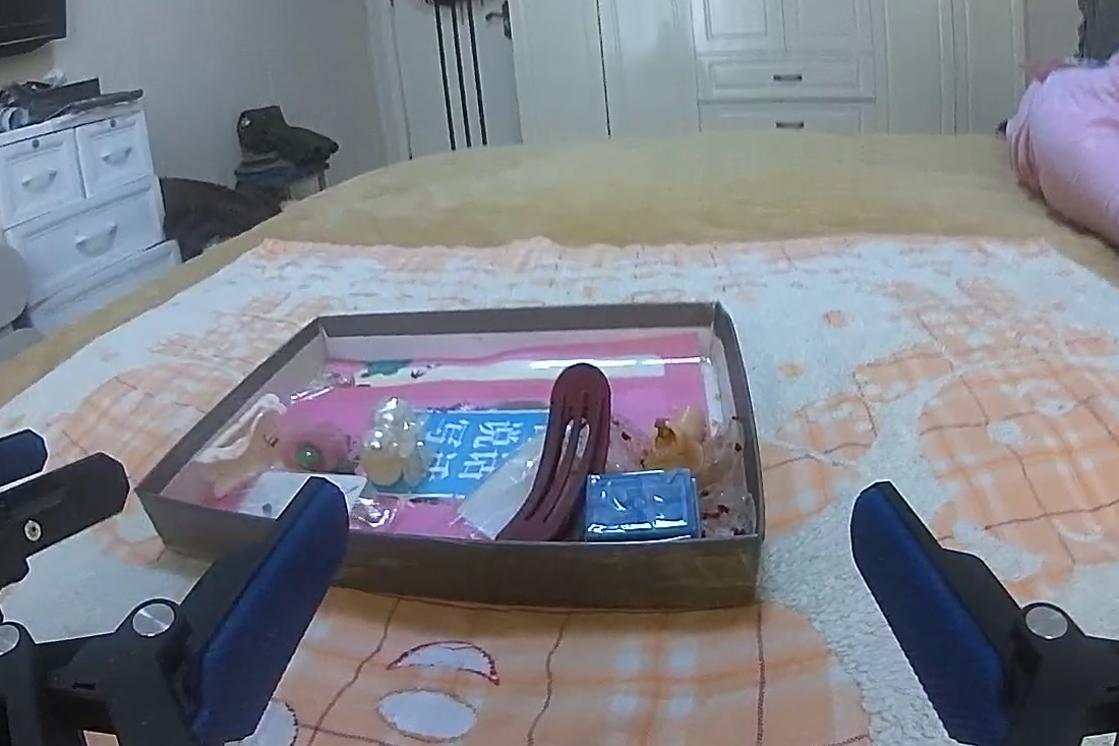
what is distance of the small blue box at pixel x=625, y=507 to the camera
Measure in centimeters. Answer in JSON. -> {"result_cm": 22.6}
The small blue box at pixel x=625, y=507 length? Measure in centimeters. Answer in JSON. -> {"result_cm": 4.3}
